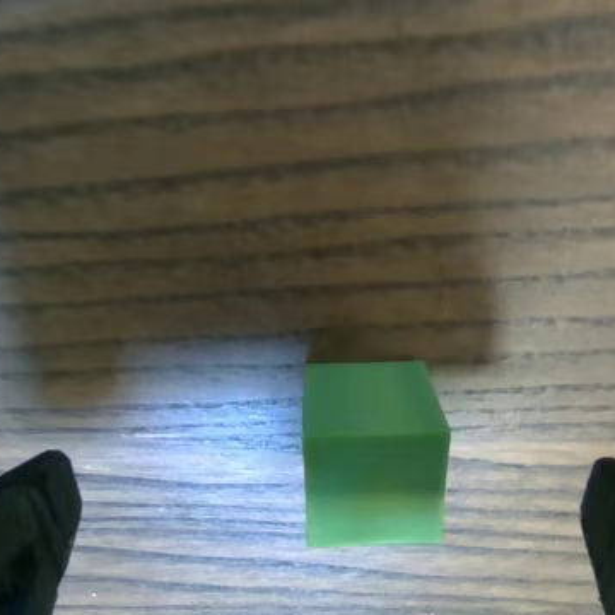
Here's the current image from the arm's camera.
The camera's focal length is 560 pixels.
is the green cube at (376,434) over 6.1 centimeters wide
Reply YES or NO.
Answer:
NO
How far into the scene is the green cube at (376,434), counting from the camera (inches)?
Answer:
3.9 inches
